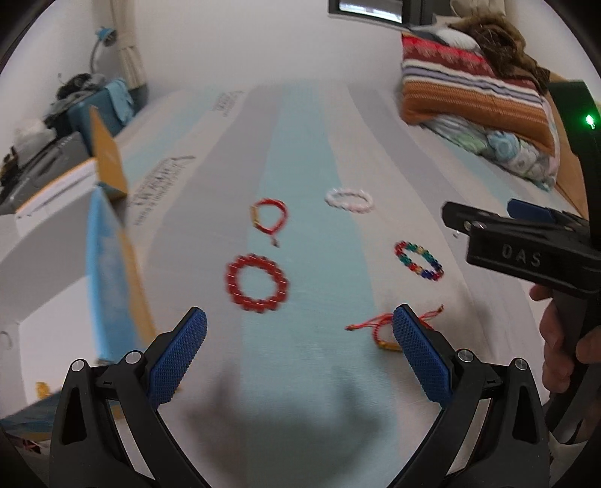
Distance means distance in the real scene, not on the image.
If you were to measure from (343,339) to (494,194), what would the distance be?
1.917 feet

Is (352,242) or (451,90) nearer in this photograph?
(352,242)

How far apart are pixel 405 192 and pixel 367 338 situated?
30.4 cm

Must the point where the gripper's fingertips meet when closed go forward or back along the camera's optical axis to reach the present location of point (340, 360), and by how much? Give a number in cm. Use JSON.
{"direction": "forward", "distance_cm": 7.7}

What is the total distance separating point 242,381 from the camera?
19.1cm

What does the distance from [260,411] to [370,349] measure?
12.6cm

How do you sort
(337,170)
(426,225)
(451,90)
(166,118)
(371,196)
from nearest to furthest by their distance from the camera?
(426,225)
(371,196)
(337,170)
(451,90)
(166,118)

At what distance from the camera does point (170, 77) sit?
824 millimetres

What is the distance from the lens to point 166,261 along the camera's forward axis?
0.28m

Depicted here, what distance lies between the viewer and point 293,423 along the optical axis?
16.7 centimetres

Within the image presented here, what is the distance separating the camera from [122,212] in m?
0.35

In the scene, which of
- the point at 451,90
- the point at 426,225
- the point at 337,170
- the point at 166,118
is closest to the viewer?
the point at 426,225

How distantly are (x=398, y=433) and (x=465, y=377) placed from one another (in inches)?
6.94

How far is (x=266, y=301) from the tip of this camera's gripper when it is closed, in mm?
120

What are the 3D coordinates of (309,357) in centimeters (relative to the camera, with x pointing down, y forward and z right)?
(10.9, 21.0, 1.1)

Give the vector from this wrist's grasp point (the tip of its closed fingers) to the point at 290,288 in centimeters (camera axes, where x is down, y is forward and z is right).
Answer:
(1.3, 12.9, -0.9)

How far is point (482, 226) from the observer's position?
0.267 ft

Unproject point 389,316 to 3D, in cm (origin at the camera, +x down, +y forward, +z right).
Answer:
(7.7, 23.5, 10.0)

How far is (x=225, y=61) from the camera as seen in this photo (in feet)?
2.68

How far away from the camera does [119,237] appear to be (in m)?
0.23

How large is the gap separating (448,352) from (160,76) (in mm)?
1430

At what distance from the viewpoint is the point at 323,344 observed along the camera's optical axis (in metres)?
0.22

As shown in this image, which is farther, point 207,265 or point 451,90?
point 451,90

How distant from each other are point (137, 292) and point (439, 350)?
0.29 m

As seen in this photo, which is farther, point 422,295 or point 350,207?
point 350,207

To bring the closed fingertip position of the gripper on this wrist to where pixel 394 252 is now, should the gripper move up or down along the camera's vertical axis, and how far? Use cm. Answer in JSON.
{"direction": "up", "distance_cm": 2.7}

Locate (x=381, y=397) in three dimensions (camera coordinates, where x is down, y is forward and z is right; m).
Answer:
(0.147, 0.181, 0.080)
